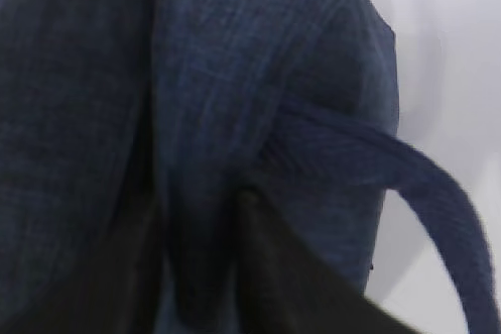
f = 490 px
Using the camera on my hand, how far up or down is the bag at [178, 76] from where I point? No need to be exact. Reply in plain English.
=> Move 4 centimeters up.
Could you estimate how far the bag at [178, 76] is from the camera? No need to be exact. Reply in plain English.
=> Maybe 11 centimeters.
